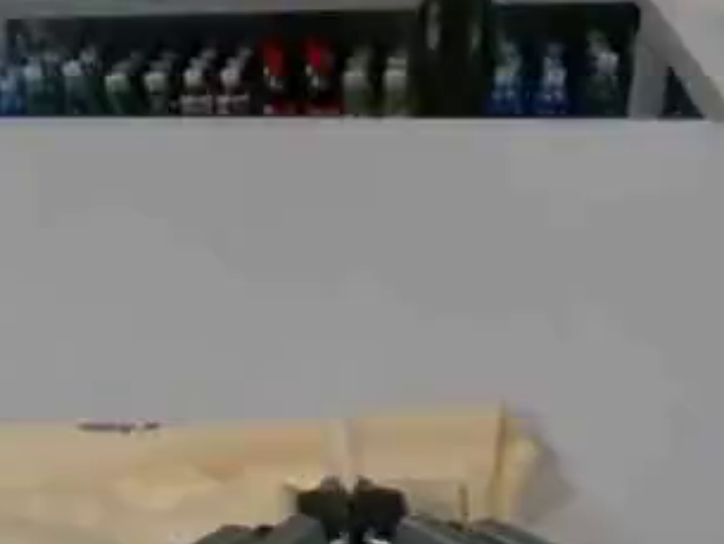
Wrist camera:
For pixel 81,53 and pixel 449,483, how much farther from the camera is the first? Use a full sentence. Subtracting the depth of pixel 449,483 from that of pixel 81,53 gives 1196mm.
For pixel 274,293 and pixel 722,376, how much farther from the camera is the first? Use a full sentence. Subtracting the depth of pixel 722,376 from that of pixel 274,293 gives 67mm.
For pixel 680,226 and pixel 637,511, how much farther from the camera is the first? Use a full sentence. Subtracting the depth of pixel 637,511 from that of pixel 680,226 gives 181mm.
